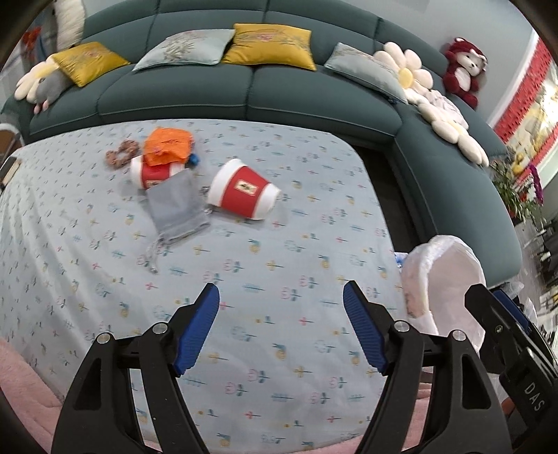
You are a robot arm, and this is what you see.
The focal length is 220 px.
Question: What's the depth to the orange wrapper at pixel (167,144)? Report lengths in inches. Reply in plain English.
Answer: The camera is separated from the orange wrapper at pixel (167,144) by 10.8 in.

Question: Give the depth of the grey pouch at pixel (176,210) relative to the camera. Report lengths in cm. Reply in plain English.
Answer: Measured from the camera, the grey pouch at pixel (176,210) is 27.9 cm away.

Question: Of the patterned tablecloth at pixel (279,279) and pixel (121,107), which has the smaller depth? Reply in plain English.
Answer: Between pixel (121,107) and the patterned tablecloth at pixel (279,279), the nearer to the camera turns out to be the patterned tablecloth at pixel (279,279).

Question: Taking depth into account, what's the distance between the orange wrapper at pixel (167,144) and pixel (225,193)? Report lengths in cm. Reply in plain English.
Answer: The distance of the orange wrapper at pixel (167,144) from pixel (225,193) is about 12.3 cm.

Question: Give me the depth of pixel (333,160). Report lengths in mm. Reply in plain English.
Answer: The camera sees pixel (333,160) at a depth of 412 mm.

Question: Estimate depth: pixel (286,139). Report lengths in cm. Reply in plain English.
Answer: Looking through the camera, pixel (286,139) is about 42.1 cm away.

